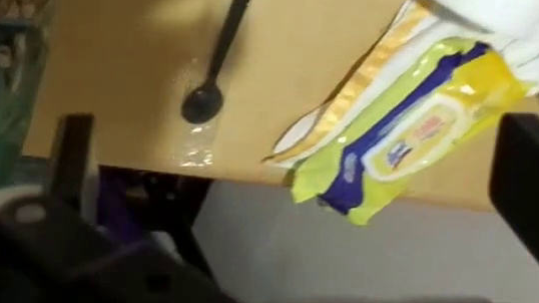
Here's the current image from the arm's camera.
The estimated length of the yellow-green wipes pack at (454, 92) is 21.0cm.
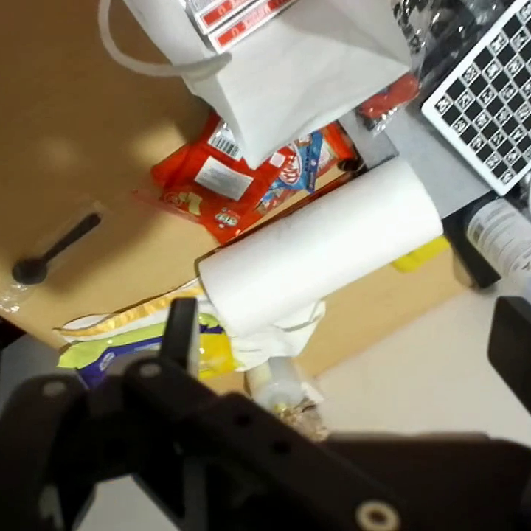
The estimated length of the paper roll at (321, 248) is 28.0cm.
